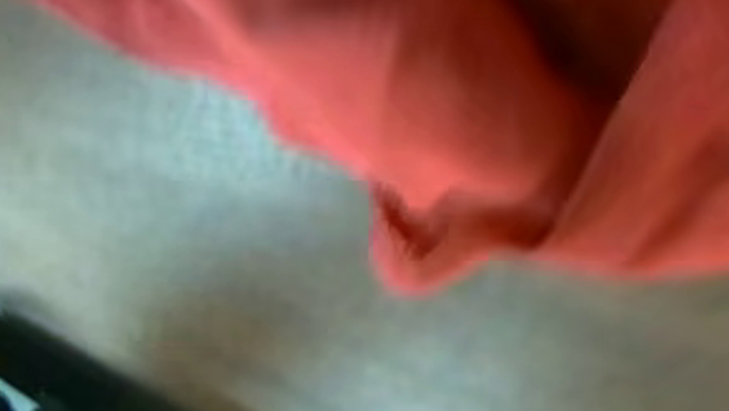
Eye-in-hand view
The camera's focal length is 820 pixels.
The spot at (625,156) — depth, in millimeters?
Approx. 134 millimeters.
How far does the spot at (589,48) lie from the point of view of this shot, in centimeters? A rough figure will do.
Approx. 14 centimeters.
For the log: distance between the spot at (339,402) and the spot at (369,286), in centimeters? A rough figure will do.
Approx. 6 centimeters.
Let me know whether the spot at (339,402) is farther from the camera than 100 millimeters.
Yes.
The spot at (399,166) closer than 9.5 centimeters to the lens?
No.
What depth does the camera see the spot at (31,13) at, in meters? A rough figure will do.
Approx. 0.25 meters.
